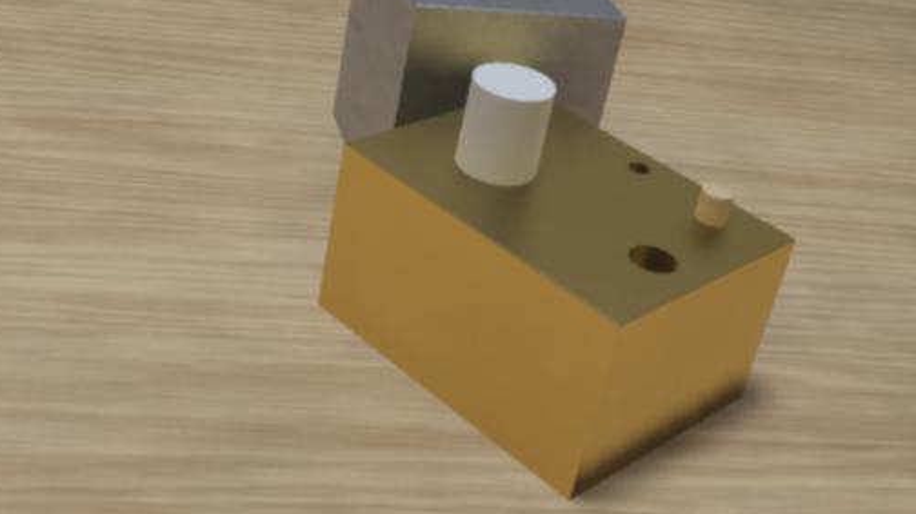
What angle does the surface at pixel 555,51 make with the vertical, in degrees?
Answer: 0
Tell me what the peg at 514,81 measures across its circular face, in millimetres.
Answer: 21
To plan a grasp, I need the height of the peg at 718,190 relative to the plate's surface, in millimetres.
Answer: 8
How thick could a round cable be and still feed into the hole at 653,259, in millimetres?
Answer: 12
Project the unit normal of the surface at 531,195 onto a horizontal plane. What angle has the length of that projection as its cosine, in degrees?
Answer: 90
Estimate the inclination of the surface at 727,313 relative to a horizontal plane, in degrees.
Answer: 90
